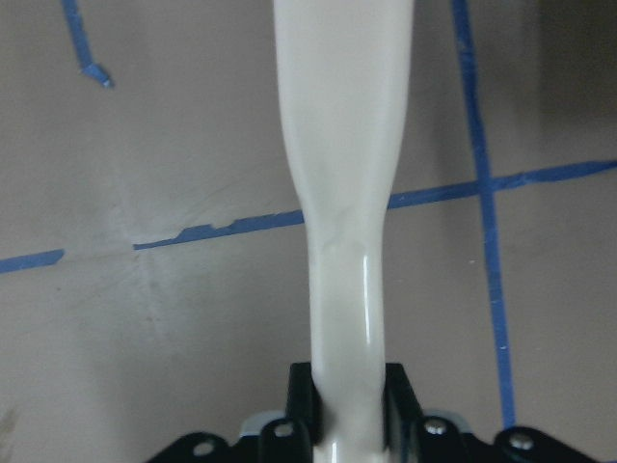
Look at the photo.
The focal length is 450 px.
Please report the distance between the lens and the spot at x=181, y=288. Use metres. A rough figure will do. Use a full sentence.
Measured from the camera, the spot at x=181, y=288 is 0.33 metres away.
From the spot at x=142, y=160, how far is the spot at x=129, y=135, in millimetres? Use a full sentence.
The real-world distance between the spot at x=142, y=160 and the spot at x=129, y=135 is approximately 18 millimetres.
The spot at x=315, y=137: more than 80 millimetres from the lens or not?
Yes.
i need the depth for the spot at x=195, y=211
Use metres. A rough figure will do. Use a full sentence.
The range from the camera to the spot at x=195, y=211 is 0.31 metres.
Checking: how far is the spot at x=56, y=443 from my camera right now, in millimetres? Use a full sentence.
From the lens, the spot at x=56, y=443 is about 354 millimetres away.
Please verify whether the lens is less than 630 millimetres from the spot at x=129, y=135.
Yes.
